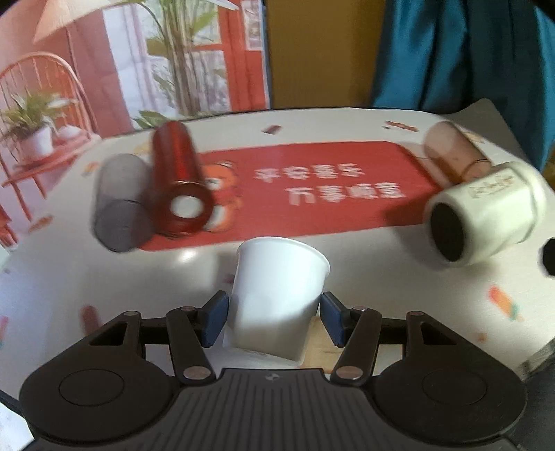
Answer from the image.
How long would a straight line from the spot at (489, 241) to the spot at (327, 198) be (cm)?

17.1

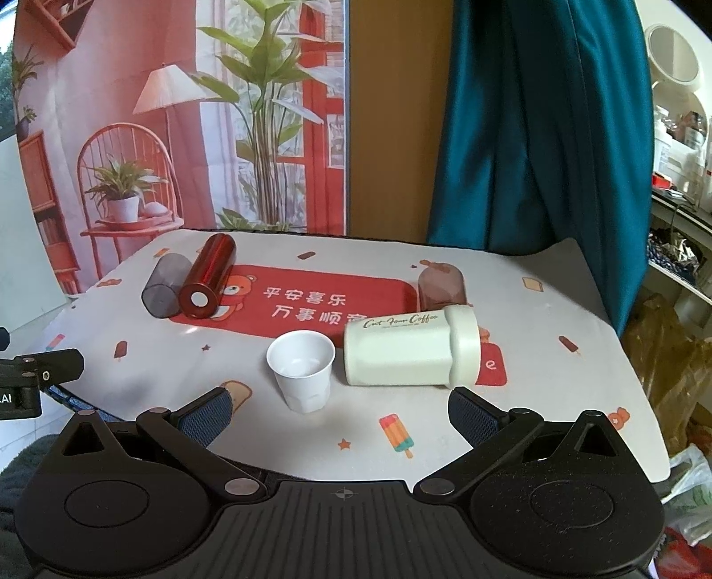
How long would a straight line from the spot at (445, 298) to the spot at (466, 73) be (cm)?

39.3

